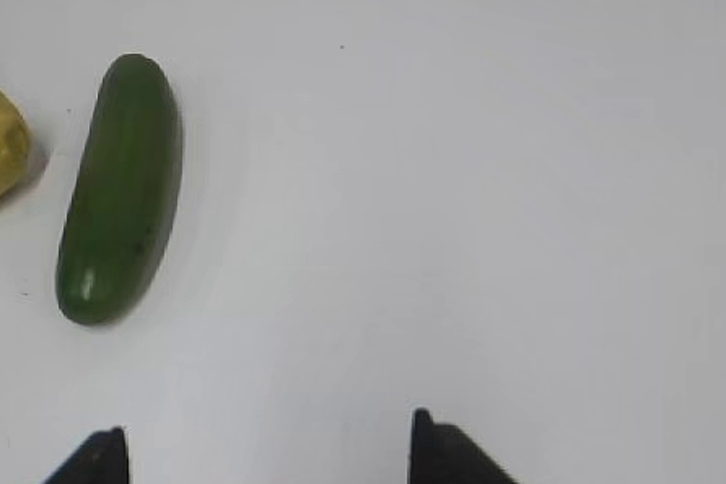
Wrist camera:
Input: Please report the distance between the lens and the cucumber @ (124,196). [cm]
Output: 39.8 centimetres
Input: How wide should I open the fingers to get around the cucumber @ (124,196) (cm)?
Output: 5.2 centimetres
